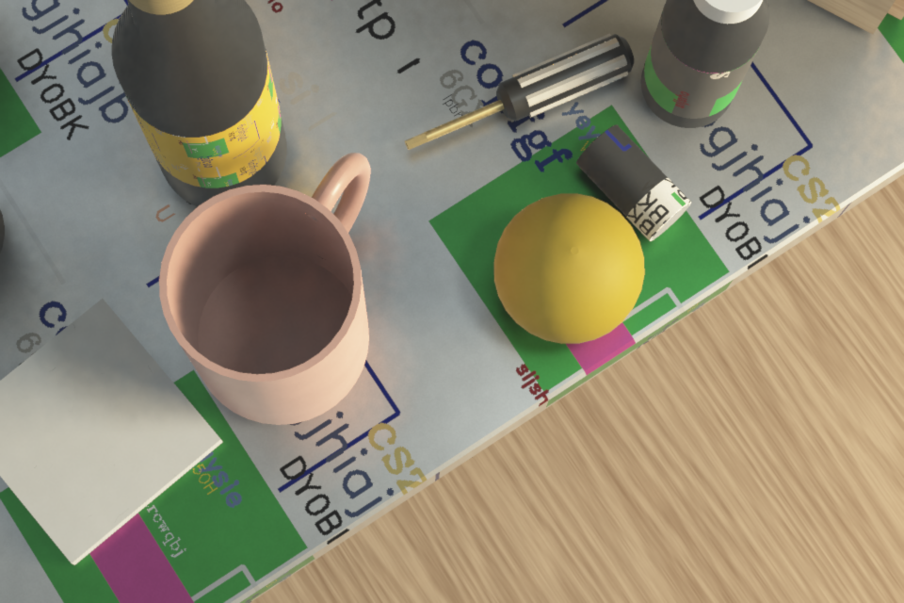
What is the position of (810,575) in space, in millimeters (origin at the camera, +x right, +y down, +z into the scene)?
(328, 251, 1750)

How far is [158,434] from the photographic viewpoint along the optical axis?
0.854 meters

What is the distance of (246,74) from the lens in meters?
0.748

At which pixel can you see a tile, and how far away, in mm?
[94, 431], 853 mm

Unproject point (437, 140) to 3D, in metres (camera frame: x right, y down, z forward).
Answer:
(-0.007, -0.075, 0.894)

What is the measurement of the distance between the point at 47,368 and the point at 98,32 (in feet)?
0.538

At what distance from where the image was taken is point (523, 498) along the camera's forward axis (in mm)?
1761

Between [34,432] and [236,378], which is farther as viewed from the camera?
[34,432]

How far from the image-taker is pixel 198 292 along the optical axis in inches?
33.28

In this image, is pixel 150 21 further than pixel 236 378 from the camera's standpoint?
No

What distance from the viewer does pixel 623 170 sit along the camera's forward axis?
0.866 m

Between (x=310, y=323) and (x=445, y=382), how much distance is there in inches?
2.65

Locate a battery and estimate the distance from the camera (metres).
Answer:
[633, 182], 0.865 metres

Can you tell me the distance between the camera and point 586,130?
0.896 m

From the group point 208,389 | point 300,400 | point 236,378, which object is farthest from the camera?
point 208,389

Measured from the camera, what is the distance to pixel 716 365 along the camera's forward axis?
1790 millimetres

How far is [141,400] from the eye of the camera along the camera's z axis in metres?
0.857

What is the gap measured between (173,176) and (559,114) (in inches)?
7.25

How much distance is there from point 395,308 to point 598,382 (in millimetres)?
925
